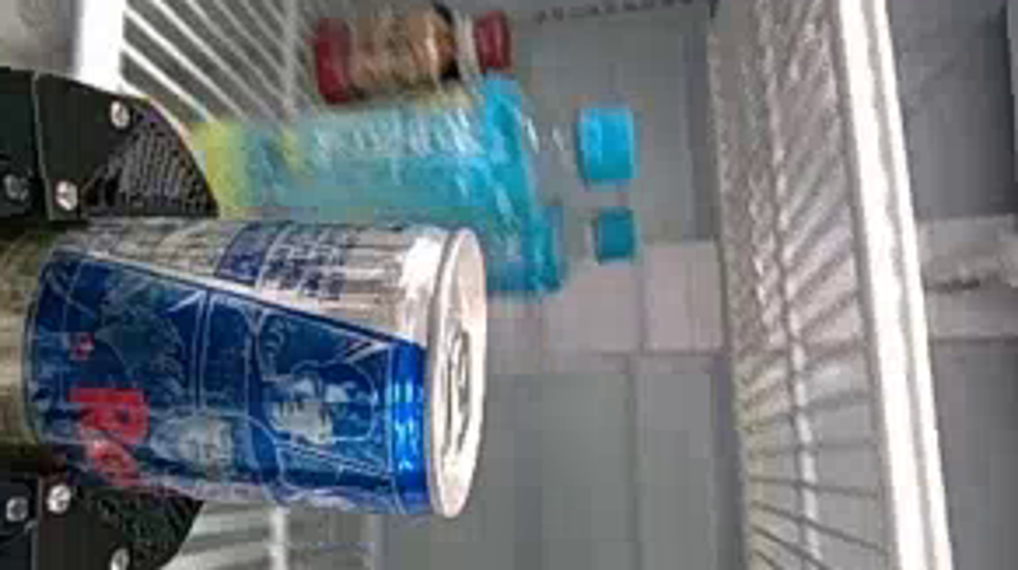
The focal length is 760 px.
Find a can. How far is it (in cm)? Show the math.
Pixel: (229, 361)
Opposite edges: (150, 488), (159, 222)
Size in pixels = sqrt((159 - 150)**2 + (488 - 222)**2) = 266 px
Actual size ~ 4.8 cm
Depth = focal length * actual size / size in pixels = 760 * 4.8 / 266 = 13.7 cm
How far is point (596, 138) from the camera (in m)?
0.315
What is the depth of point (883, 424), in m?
0.217
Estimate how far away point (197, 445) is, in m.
0.127
